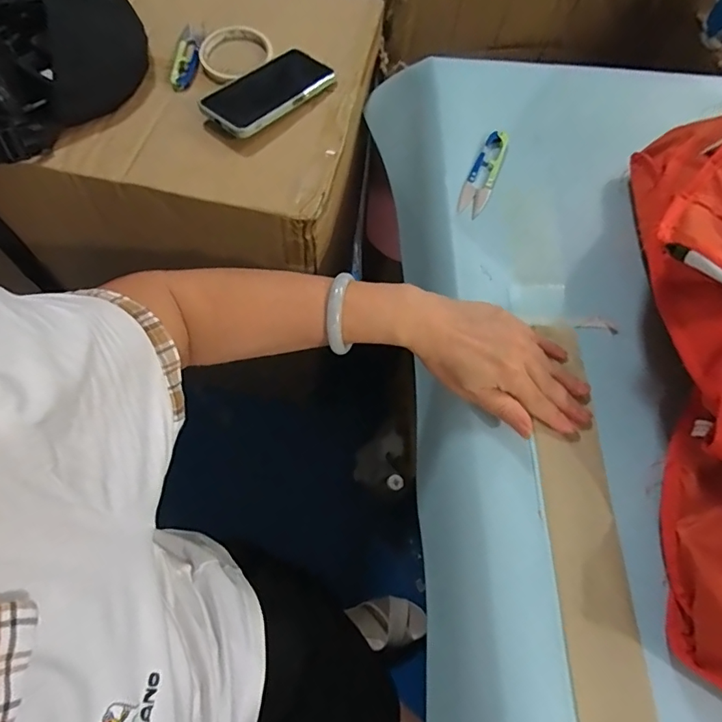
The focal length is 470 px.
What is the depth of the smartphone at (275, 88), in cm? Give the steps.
Edge pixels: (216, 123), (321, 62)
Physical span across the view ≈ 14.2 cm
Apparent span = √((321 - 216)² + (123 - 62)²) = 121 px
Depth = focal length × physical span / apparent span = 470 × 14.2 / 121 = 55.2 cm
